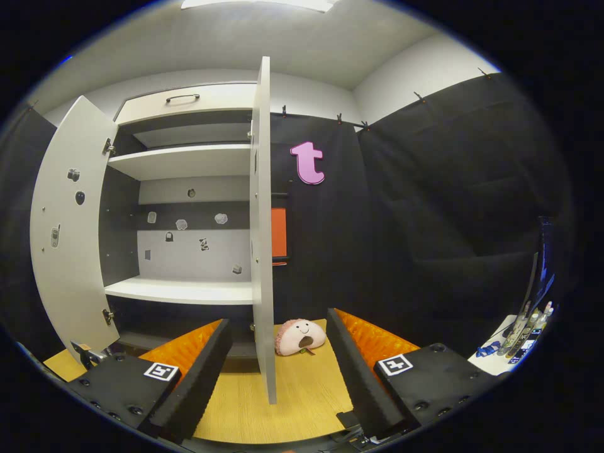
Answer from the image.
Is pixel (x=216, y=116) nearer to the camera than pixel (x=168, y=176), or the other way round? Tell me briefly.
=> pixel (x=216, y=116)
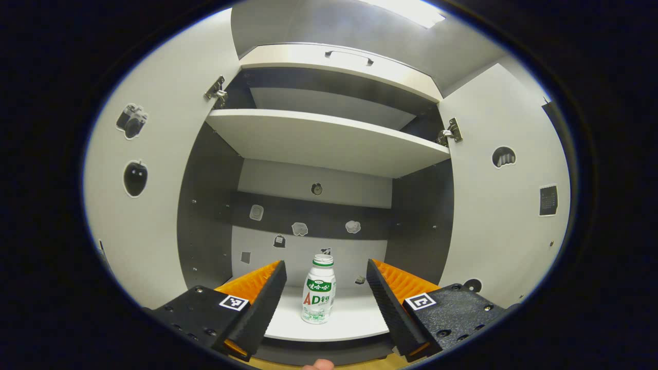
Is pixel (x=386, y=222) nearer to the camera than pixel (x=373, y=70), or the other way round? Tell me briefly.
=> pixel (x=373, y=70)
